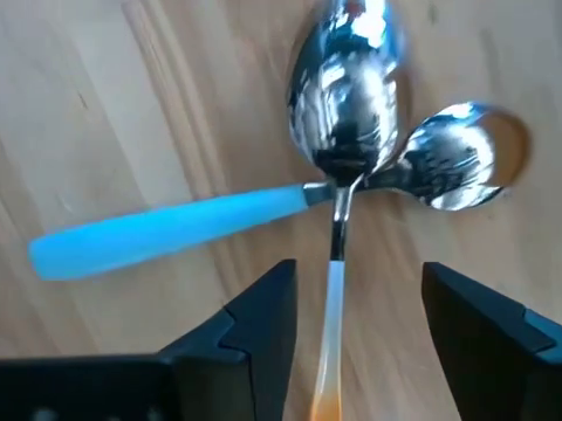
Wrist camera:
<question>If I wanted my jaws lined up with the blue-handled spoon near (175, 229), how far would I slide sideways? (Unit: millimeters)</question>
<answer>The arm's lateral step to align the jaws with the blue-handled spoon near (175, 229) is 59 millimeters left.</answer>
<question>How much should the claw move across and up or down to aim at the orange-handled spoon near (335, 275)? (Unit: millimeters)</question>
<answer>The in-plane displacement between the gripper axis and the orange-handled spoon near (335, 275) amounts to 10 millimeters left and 3 millimeters down.</answer>
<question>What is the projected distance from the fingertips to the blue-handled spoon near (175, 229) along the approach direction? (Unit: millimeters)</question>
<answer>Along the tool axis, the blue-handled spoon near (175, 229) sits beyond the tool tip by 9 millimeters.</answer>
<question>on the wrist cam picture how far up or down is the blue-handled spoon near (175, 229) from where the fingers aim
(Unit: millimeters)</question>
<answer>On the wrist cam picture, the blue-handled spoon near (175, 229) is away from where the fingers aim, vertically, by 10 millimeters up.</answer>
